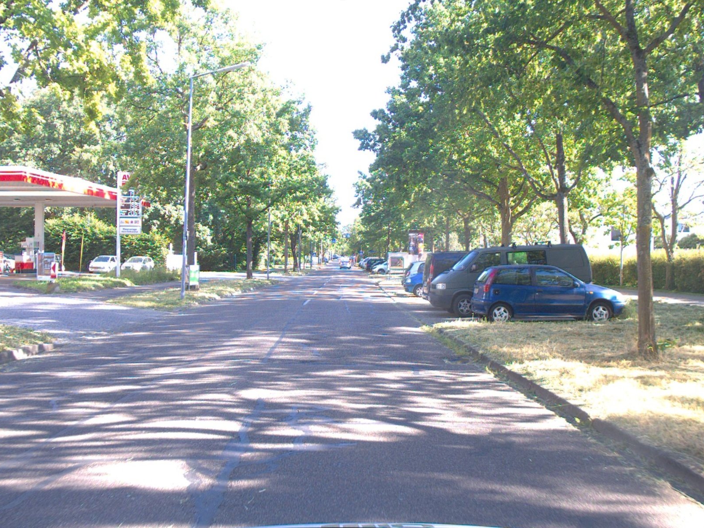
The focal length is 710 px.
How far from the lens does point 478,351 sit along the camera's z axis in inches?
481

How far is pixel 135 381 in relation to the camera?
9.60m

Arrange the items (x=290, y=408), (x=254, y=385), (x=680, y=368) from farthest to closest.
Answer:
(x=680, y=368)
(x=254, y=385)
(x=290, y=408)

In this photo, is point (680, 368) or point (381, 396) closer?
point (381, 396)

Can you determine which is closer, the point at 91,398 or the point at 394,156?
the point at 91,398

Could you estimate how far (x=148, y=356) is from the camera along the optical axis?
40.9 ft

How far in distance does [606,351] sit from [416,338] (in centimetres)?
413

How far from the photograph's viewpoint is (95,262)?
199 feet

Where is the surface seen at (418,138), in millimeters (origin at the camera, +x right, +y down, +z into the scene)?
(4134, -7465, 44272)

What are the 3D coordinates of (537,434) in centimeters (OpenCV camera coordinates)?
(174, 152, 671)

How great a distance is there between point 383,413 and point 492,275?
10714mm

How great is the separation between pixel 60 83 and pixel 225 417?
12.5 metres

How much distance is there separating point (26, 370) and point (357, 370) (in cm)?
547

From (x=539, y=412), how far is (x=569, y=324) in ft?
30.5

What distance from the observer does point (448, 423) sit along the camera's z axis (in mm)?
6986

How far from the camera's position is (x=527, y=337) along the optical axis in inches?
534

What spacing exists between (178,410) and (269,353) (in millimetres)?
4826

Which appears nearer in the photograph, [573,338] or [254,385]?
[254,385]

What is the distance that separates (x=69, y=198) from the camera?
1707 inches

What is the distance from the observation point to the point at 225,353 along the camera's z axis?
12274 mm

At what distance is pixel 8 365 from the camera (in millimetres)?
12154

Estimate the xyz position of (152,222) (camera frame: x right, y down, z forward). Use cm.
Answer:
(-1994, -391, 7079)

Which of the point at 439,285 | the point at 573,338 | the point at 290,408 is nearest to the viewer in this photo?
the point at 290,408
